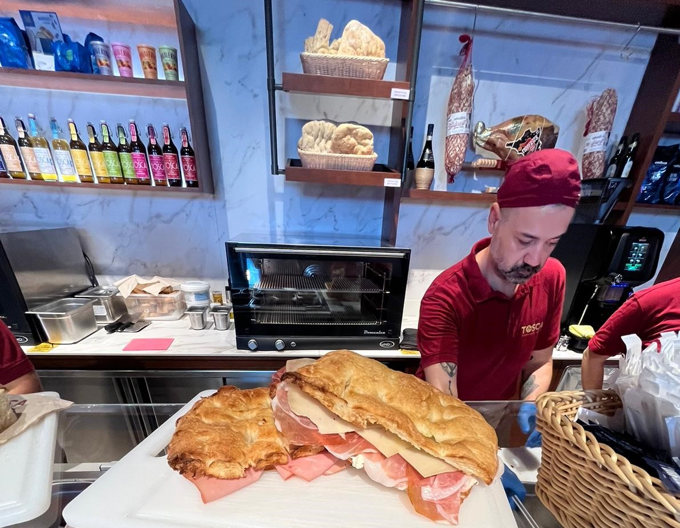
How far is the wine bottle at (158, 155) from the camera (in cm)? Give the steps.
Endpoints: (149, 124), (161, 186)
Real size ≈ 37.3 cm
Size in the image = √((161 - 149)² + (186 - 124)²) = 63 px
Focal length ≈ 270 px
Depth = focal length · real size / size in the image = 270 · 37.3 / 63 = 159.9 cm
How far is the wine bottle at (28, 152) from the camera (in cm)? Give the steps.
Endpoints: (16, 117), (35, 180)
Real size ≈ 36.5 cm
Size in the image = √((35 - 16)² + (180 - 117)²) = 66 px
Depth = focal length · real size / size in the image = 270 · 36.5 / 66 = 149.3 cm
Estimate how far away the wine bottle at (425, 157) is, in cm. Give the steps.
Endpoints: (428, 124), (423, 190)
Real size ≈ 39.8 cm
Size in the image = √((428 - 423)² + (190 - 124)²) = 66 px
Depth = focal length · real size / size in the image = 270 · 39.8 / 66 = 162.8 cm
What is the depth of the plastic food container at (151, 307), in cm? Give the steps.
Endpoints: (126, 308), (185, 305)
Real size ≈ 36.7 cm
Size in the image = √((185 - 126)² + (308 - 305)²) = 59 px
Depth = focal length · real size / size in the image = 270 · 36.7 / 59 = 167.9 cm
